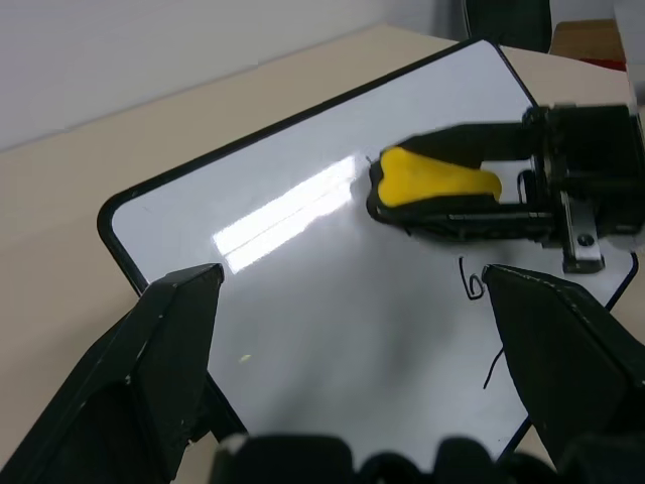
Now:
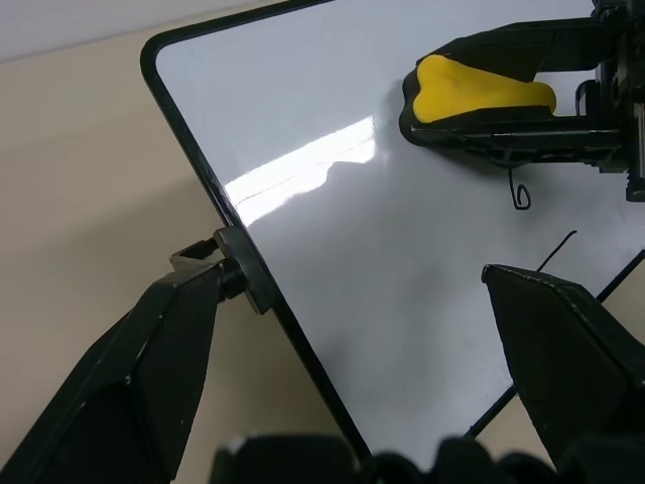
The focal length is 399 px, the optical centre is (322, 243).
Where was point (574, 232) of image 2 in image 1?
hidden
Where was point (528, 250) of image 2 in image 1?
[487, 342]
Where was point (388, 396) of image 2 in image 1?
out of view
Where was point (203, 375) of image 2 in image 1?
on the gripper
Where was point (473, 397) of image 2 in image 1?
out of view
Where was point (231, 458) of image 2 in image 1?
on the gripper
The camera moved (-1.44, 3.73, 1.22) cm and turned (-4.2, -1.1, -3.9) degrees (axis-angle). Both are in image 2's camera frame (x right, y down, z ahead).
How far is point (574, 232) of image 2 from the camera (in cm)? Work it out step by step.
In image 1: hidden, so can't triangulate
Depth ≈ 20.1 cm
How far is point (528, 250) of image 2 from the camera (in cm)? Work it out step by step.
In image 1: (487, 342)
Lens distortion: small
With the camera's turn undone = (487, 342) rotated by (4.2, 1.1, 3.9) degrees = (487, 323)
Parallax in y = 323 − 250 = 73 px
Pixels from centre = 323 − 243 = 80 px
Depth = (focal length × move down − pixels from centre × move ahead) ÷ parallax = (399 × 3.73 − 80 × 1.22) ÷ 73 = (1488.27 − 97.6) ÷ 73 = 1390.67 ÷ 73 = 19.1 cm
